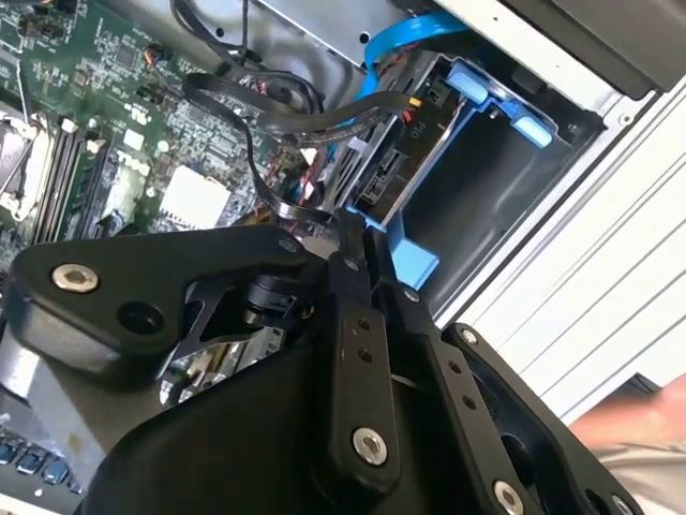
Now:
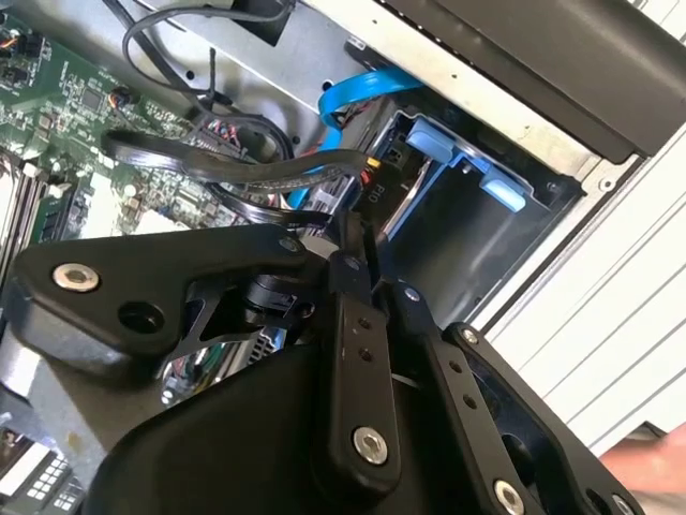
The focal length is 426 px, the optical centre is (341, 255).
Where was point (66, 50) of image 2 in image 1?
[101, 7]
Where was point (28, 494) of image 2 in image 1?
hidden
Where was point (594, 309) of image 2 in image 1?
[599, 262]
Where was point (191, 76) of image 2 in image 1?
[221, 33]
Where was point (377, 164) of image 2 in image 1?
[419, 103]
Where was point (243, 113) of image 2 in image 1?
[272, 69]
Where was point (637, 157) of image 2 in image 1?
[654, 93]
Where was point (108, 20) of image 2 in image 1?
out of view
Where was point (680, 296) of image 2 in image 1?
[680, 249]
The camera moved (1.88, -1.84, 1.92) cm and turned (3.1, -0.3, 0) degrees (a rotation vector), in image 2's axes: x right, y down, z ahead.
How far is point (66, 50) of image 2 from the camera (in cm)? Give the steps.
In image 1: (101, 7)
Lens distortion: small
Without the rotation = (101, 7) rotated by (-3.1, 0.3, 0) degrees = (111, 38)
Shift in x = 111 - 66 = 45 px
Pixels from centre = 111 - 341 = -230 px
Depth = (focal length × move right - pixels from centre × move ahead) / shift = (426 × 1.88 - (-230) × 1.92) / 45 = (800.88 - (-441.6)) / 45 = 1242.48 / 45 = 27.6 cm
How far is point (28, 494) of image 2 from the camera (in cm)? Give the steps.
In image 1: hidden, so can't triangulate
Depth by eye ≈ 32.1 cm
